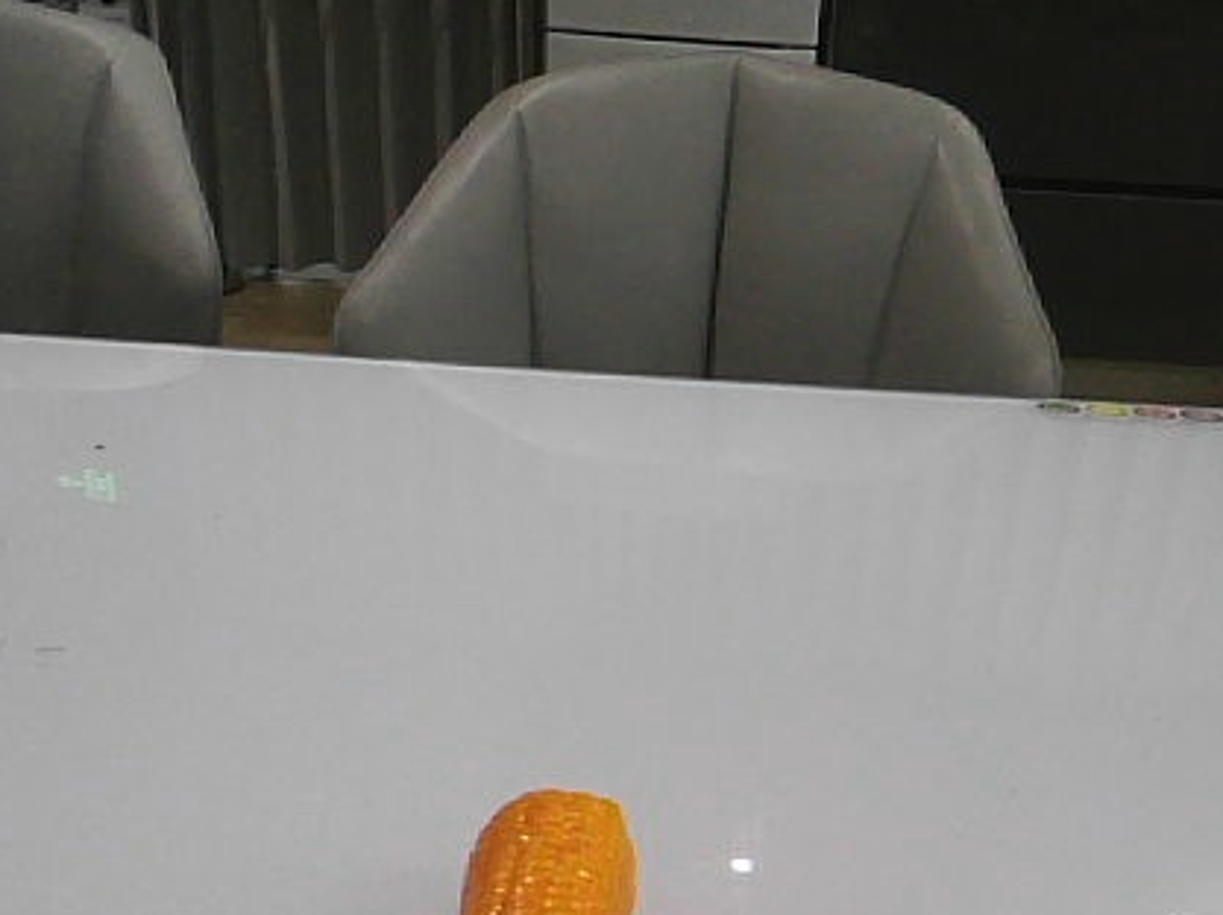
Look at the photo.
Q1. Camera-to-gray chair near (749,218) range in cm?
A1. 102.8

